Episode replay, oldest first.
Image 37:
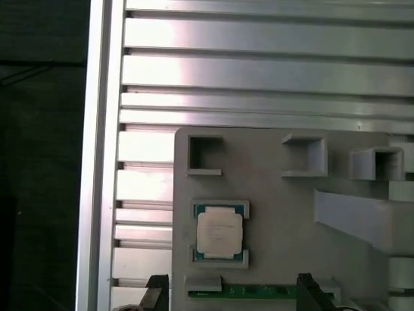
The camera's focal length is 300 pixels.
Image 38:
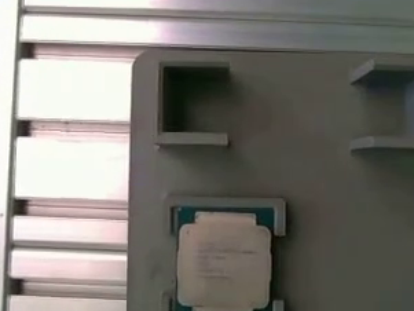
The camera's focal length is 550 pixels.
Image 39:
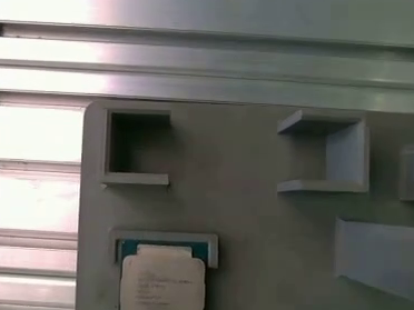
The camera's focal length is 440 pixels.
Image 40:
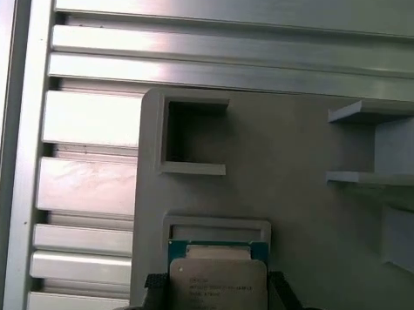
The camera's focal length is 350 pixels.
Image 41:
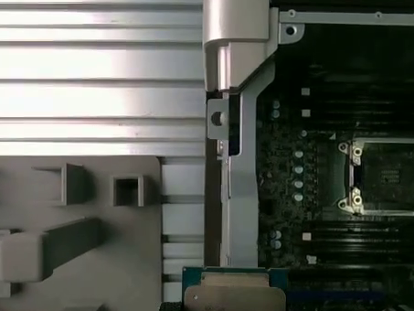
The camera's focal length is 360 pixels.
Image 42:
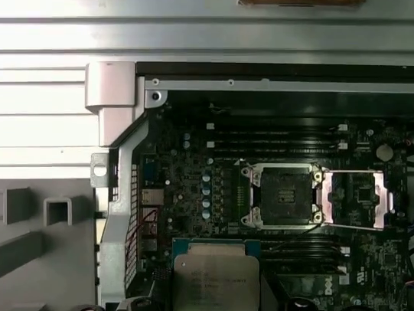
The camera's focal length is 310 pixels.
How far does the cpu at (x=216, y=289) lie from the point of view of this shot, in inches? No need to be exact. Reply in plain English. The cpu at (x=216, y=289) lies at roughly 6 in from the camera.
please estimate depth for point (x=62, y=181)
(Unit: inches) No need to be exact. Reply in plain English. From where the picture was taken, point (x=62, y=181) is about 14 in away.
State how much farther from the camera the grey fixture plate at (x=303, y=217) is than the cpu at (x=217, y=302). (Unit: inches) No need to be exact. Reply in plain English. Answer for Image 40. The camera's distance to the grey fixture plate at (x=303, y=217) is greater than its distance to the cpu at (x=217, y=302) by 2 in.
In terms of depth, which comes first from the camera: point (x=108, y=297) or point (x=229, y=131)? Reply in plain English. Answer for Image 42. Looking at point (x=108, y=297) and point (x=229, y=131), the camera sits closer to point (x=108, y=297).
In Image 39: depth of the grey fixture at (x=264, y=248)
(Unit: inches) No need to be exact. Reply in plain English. The z-distance from the camera to the grey fixture at (x=264, y=248) is 10 in.
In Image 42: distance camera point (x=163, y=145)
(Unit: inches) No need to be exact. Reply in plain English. The camera sees point (x=163, y=145) at a depth of 14 in.
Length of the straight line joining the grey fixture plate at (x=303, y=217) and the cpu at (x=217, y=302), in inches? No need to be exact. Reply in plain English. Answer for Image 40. The actual distance between the grey fixture plate at (x=303, y=217) and the cpu at (x=217, y=302) is close to 3 in.
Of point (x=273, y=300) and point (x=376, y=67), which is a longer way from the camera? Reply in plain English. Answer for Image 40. Of point (x=273, y=300) and point (x=376, y=67), the one sitting further away is point (x=376, y=67).
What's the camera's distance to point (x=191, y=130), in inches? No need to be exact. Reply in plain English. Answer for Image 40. The photo places point (x=191, y=130) at a depth of 8 in.
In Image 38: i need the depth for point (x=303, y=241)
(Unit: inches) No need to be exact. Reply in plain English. Looking through the camera, point (x=303, y=241) is about 11 in away.
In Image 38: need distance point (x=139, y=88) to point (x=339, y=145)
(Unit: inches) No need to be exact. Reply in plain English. The vector from point (x=139, y=88) to point (x=339, y=145) has a length of 4 in.
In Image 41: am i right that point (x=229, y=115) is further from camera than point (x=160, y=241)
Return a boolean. false
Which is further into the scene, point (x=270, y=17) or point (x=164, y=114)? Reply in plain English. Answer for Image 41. When point (x=270, y=17) and point (x=164, y=114) are compared by camera distance, the farther is point (x=164, y=114).
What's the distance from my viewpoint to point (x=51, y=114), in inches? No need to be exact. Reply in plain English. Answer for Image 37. The camera sees point (x=51, y=114) at a depth of 47 in.
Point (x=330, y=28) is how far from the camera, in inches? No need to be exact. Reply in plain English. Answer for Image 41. Point (x=330, y=28) is at a depth of 8 in.
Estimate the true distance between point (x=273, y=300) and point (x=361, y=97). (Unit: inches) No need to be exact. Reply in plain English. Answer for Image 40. The vector from point (x=273, y=300) to point (x=361, y=97) has a length of 5 in.
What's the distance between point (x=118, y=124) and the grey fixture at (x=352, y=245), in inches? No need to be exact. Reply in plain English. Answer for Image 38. The direct distance between point (x=118, y=124) and the grey fixture at (x=352, y=245) works out to 5 in.
